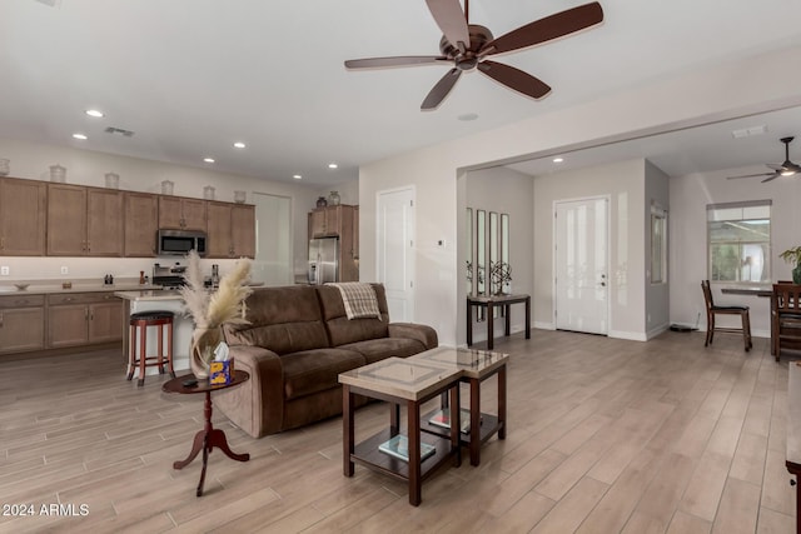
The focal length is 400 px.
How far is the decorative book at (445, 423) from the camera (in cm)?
272.9
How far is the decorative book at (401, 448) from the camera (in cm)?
233.8
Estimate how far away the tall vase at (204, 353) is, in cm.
219.3
